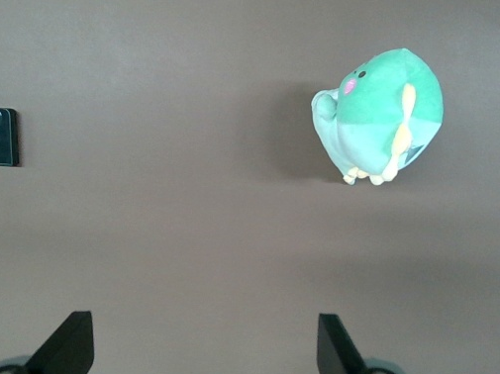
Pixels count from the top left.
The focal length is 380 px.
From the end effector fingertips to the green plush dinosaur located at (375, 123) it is 28 centimetres.
